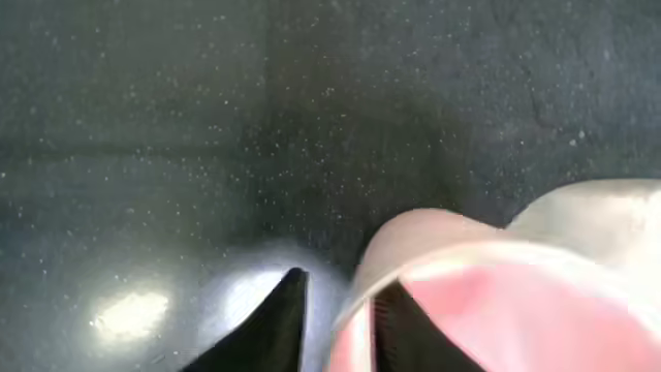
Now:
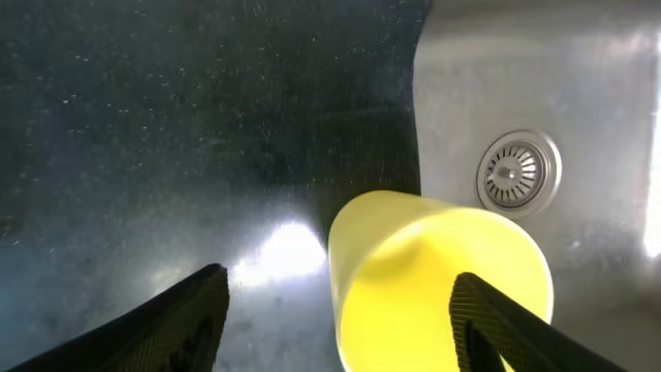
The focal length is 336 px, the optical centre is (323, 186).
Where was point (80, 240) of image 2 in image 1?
out of view
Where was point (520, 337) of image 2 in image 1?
on the gripper
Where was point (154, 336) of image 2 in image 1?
on the gripper
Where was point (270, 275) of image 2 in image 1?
out of view
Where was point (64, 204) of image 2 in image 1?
out of view
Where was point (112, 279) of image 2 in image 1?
out of view
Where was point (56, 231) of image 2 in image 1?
out of view
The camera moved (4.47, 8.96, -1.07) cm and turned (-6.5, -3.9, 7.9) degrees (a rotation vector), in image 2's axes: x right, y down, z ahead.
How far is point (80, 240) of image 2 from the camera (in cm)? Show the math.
Match in image 1: out of view, so can't triangulate
Estimated depth ≈ 15.8 cm
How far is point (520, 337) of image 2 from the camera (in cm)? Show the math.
Match in image 1: it moves with the camera, so can't triangulate
Estimated depth ≈ 6.0 cm
